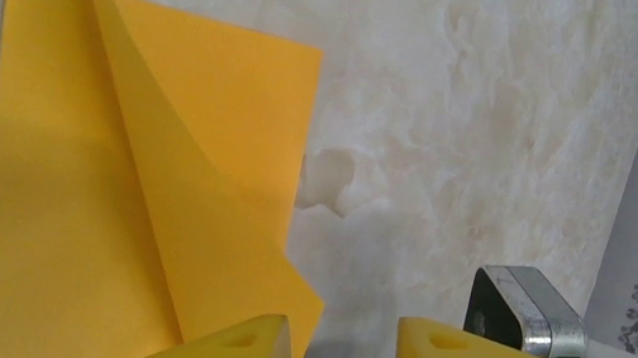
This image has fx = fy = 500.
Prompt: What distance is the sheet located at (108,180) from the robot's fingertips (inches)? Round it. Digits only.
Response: 3

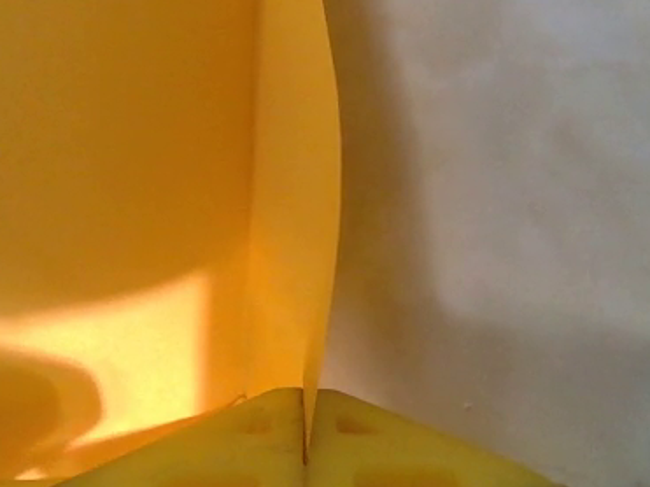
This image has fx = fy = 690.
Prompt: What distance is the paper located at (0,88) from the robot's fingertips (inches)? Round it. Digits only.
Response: 3

